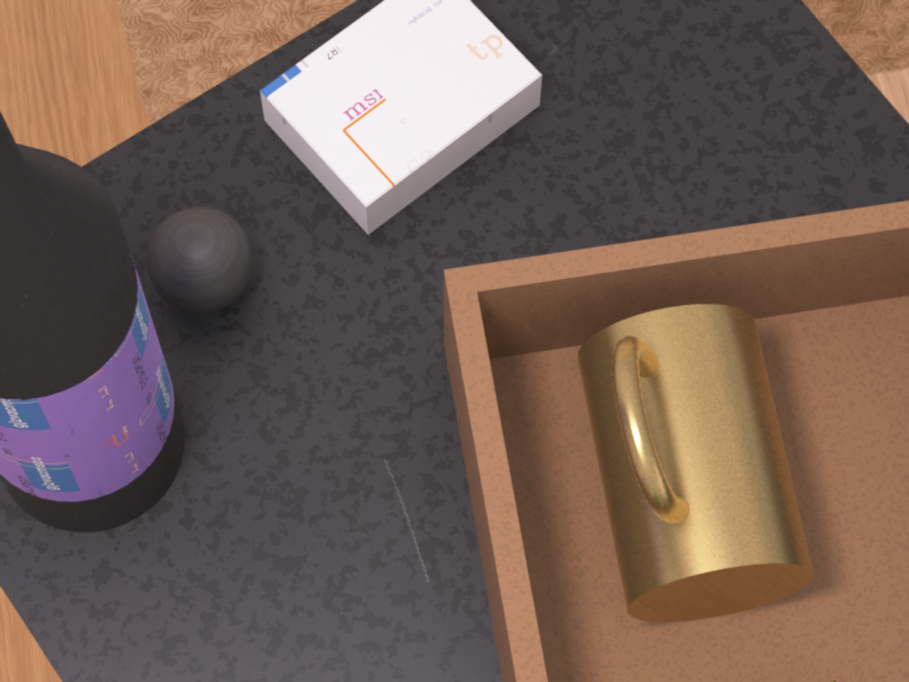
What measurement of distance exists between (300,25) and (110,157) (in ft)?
1.495

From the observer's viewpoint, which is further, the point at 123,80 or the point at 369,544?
the point at 123,80

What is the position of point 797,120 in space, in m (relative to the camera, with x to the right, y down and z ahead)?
(0.146, -0.094, 0.962)

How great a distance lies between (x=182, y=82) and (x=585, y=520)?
628 mm

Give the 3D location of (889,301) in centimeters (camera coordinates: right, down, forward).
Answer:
(17.8, -1.6, 92.8)

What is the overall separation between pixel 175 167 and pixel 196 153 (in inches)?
0.42

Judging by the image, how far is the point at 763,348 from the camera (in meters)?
0.920

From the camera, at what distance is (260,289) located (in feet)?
3.059

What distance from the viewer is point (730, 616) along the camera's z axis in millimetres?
879

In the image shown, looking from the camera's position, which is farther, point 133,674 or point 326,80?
point 326,80

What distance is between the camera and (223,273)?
89.7 cm

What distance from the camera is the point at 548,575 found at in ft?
2.902

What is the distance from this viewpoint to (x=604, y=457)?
0.855 metres

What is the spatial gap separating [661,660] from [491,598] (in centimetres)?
7.0

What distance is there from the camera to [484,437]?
2.721 feet

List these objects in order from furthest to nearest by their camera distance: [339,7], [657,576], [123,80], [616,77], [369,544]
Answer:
[123,80], [339,7], [616,77], [369,544], [657,576]

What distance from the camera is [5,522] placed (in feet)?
2.936
